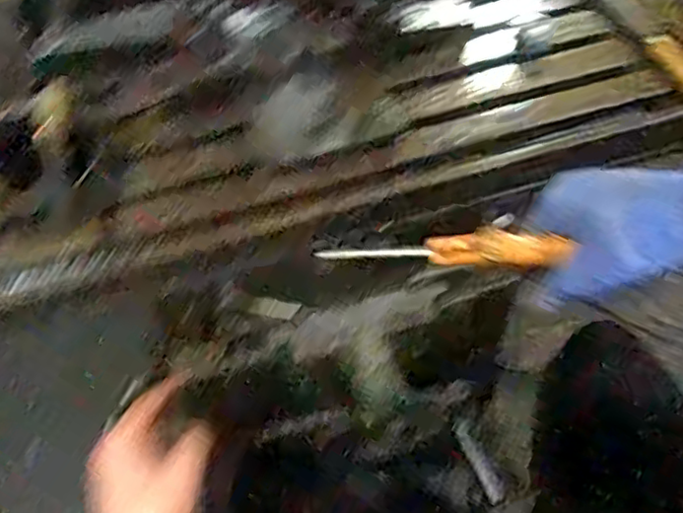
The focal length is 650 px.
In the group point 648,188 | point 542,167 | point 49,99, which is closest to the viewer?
point 648,188

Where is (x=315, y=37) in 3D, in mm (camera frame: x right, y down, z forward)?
(-24, -204, 584)

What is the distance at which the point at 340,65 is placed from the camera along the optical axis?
1.953 feet

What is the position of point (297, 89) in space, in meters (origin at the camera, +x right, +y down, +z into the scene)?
(-0.041, -0.155, 0.581)

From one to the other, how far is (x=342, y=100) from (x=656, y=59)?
30.4 centimetres

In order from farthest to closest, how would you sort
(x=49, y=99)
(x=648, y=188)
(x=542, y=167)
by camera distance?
(x=542, y=167) > (x=49, y=99) > (x=648, y=188)

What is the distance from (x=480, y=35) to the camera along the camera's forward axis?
0.663 m

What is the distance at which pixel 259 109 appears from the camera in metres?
0.582

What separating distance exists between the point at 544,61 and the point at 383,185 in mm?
215

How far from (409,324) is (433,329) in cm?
2.3

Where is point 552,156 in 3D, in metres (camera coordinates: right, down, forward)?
(0.187, -0.093, 0.600)

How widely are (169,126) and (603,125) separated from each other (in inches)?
15.66

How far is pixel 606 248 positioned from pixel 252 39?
34.0cm

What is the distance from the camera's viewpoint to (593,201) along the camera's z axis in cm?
41.8

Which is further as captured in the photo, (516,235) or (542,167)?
(542,167)

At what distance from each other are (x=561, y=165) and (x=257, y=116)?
276 millimetres

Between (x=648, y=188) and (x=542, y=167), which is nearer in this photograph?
(x=648, y=188)

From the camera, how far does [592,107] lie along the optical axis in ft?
2.028

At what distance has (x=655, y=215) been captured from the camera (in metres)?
0.406

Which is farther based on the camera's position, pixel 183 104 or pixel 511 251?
pixel 183 104

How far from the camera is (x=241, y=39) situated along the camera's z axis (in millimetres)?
566

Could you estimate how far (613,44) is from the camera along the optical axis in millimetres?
650

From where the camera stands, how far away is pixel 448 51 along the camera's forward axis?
2.085 ft
